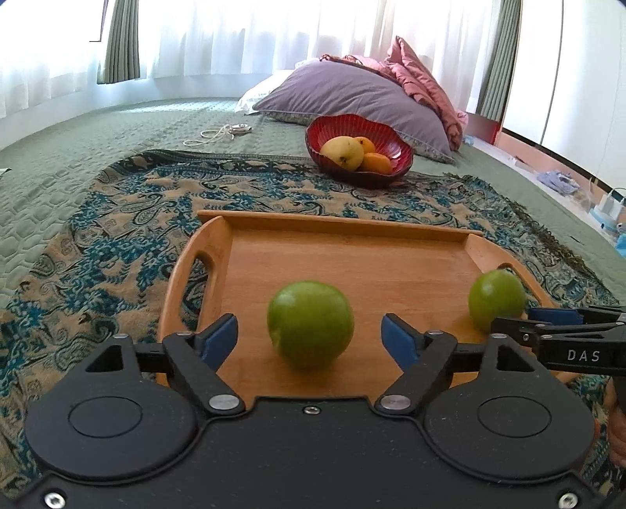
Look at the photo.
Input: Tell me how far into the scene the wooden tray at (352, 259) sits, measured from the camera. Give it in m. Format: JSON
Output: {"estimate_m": 0.303}
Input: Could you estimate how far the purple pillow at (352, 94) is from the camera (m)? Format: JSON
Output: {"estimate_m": 0.851}
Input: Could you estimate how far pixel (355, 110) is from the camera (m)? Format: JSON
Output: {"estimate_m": 0.841}
